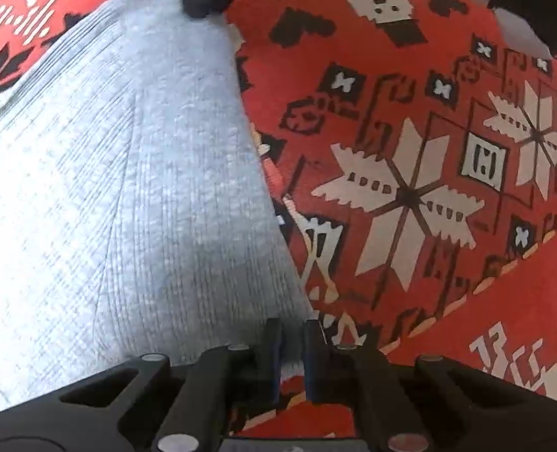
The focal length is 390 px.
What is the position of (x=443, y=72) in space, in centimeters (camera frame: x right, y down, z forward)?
(10.7, -10.1, 22.5)

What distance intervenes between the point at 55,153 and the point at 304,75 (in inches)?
5.45

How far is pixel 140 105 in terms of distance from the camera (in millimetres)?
175

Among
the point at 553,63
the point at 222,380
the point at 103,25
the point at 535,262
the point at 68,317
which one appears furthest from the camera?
the point at 553,63

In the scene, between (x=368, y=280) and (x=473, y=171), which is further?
(x=473, y=171)

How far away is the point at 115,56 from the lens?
0.177 meters

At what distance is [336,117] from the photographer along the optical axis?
8.02 inches

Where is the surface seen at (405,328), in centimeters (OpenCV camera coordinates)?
(6.3, 5.1, 18.3)

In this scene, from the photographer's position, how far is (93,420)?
0.200ft

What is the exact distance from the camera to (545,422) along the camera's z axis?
2.07 inches

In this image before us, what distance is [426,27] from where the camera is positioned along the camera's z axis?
233 millimetres

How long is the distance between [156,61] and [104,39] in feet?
0.119

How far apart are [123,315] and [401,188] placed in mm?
151

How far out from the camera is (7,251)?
0.151 meters

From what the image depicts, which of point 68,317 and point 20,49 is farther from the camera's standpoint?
point 20,49

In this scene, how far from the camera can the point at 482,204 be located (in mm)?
207

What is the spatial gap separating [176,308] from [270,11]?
0.181 m

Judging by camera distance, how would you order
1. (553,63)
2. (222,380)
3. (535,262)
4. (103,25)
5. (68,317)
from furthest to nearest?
(553,63), (535,262), (103,25), (68,317), (222,380)

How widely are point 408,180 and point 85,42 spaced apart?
0.193 meters

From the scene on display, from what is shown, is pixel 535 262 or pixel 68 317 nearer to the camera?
pixel 68 317

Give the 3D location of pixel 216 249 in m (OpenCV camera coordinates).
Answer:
(-0.027, 0.010, 0.165)

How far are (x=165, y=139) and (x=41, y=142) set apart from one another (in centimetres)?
6.6

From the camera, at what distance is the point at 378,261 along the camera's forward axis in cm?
18.9
